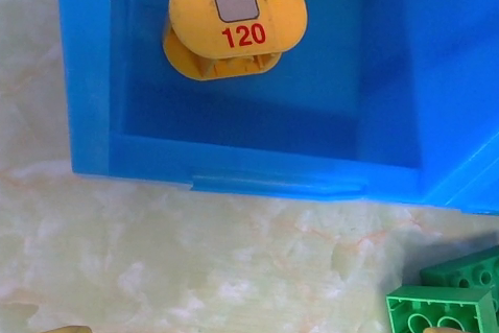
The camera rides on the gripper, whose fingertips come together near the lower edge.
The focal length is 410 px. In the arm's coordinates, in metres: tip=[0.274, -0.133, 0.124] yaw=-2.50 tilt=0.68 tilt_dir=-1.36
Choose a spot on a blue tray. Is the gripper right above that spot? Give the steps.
Blue tray: pixel (231, 165)
Where the gripper would land: (183, 275)
Gap right in the picture: about 0.008 m
Gap up in the picture: about 0.045 m
Picture right, in the arm's axes = (cos(yaw), sin(yaw)) = (cos(-2.50), sin(-2.50)) = (-0.801, -0.598)
Picture up, in the arm's axes = (-sin(yaw), cos(yaw)) = (0.598, -0.801)
Move = gap right * picture right + gap up * picture up = 0.008 * (-0.801, -0.598) + 0.045 * (0.598, -0.801) = (0.021, -0.041) m
Target = tip + move = (0.274, -0.133) + (0.021, -0.041) = (0.295, -0.174) m
Length of the move = sqrt(0.021^2 + (-0.041)^2) = 0.046 m
Lined up (within 0.02 m)? 0.046 >= 0.02, so no
